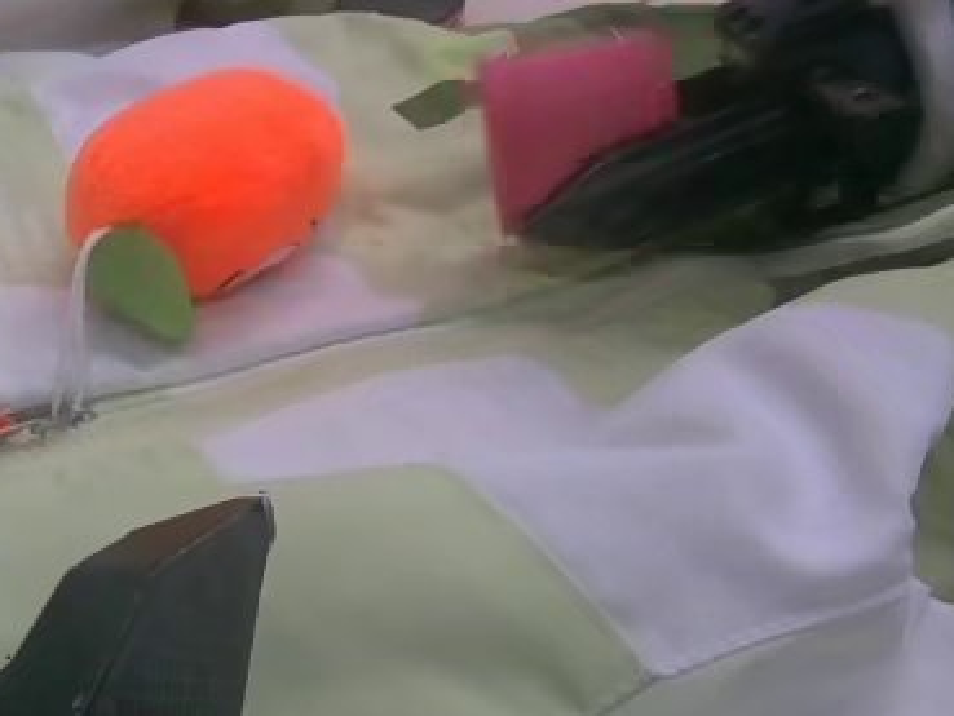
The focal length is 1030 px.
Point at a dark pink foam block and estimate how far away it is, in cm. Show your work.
Position in the image: (562, 104)
Edge pixels: (488, 148), (676, 113)
Size in the image = sqrt((676 - 488)^2 + (148 - 113)^2) = 191 px
Real size ≈ 4.8 cm
Depth = focal length * real size / size in the image = 1030 * 4.8 / 191 = 25.9 cm
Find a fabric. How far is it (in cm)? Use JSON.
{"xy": [614, 510], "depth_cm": 15.9}
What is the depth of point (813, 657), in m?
0.16
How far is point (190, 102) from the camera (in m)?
0.25
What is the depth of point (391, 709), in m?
0.14
